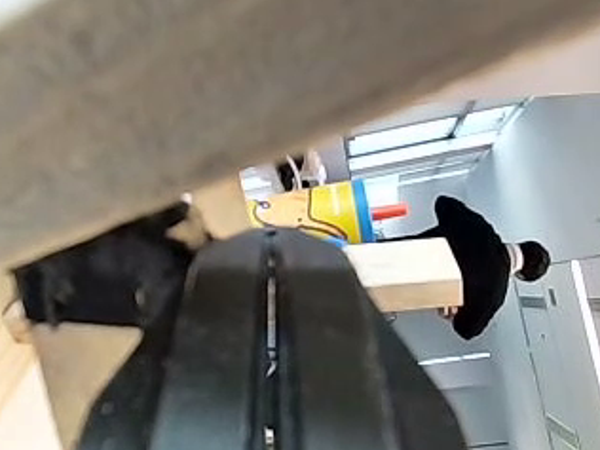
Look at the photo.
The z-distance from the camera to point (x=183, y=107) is 5.5 centimetres.
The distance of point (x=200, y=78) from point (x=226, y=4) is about 0.7 centimetres.
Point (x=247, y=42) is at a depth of 5.1 centimetres.
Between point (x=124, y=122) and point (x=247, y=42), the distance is 1.5 centimetres.
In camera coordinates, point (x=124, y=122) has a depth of 5.6 centimetres.
